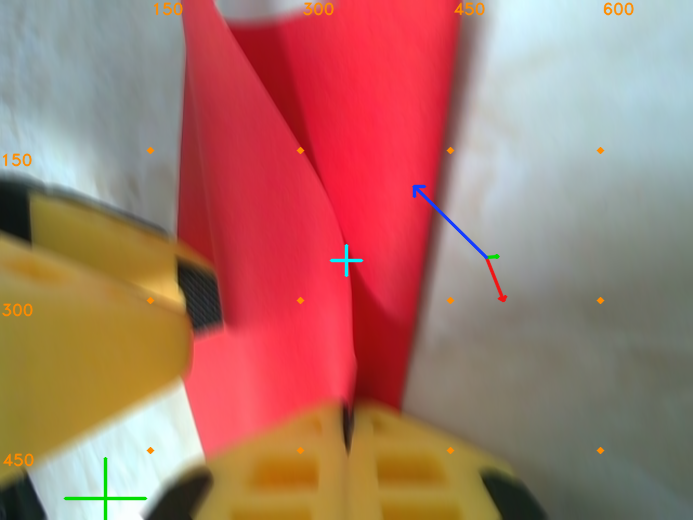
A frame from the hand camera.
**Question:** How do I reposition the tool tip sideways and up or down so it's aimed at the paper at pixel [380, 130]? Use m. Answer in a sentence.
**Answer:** Aligning the claw with the paper at pixel [380, 130] in the tool frame takes 0.006 m to the right and 0.060 m up.

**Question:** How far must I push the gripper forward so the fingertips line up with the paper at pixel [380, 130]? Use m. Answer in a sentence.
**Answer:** Counting only the direction the gripper points, the paper at pixel [380, 130] is ahead of the jaw tips by 0.015 m.

